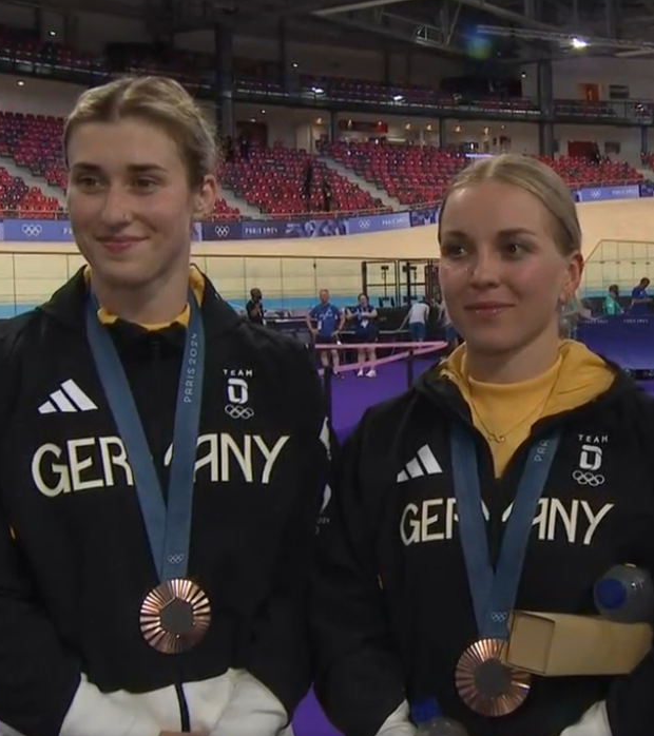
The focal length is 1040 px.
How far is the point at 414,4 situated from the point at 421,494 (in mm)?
30444

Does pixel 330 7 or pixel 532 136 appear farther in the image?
pixel 532 136

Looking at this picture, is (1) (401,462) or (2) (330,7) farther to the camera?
(2) (330,7)

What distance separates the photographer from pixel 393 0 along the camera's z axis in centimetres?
2326

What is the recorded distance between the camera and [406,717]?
5.89 feet

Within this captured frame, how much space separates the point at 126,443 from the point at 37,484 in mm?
173

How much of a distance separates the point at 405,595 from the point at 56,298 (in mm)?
856

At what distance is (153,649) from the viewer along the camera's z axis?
181 cm

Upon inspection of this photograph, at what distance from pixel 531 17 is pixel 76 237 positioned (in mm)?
29821

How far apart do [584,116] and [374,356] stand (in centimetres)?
2407

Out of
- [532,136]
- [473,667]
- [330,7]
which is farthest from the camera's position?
[532,136]

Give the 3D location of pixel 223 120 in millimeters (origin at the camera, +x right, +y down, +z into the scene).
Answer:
(-2755, -6558, 27568)

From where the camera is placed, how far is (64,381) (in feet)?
6.23

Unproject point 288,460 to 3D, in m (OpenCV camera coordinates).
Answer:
(-0.07, 0.17, 1.96)

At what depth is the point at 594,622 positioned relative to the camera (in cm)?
169

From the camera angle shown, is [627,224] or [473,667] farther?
[627,224]

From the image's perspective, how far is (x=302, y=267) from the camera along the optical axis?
1785cm

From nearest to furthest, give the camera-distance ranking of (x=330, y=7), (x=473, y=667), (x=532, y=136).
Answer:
(x=473, y=667) → (x=330, y=7) → (x=532, y=136)

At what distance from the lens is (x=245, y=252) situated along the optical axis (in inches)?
816

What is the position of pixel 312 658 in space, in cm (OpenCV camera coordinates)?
(-3, 54, 194)

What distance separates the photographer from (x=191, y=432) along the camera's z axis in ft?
6.09

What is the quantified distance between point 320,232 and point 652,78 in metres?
20.4

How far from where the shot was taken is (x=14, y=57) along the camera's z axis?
24196mm
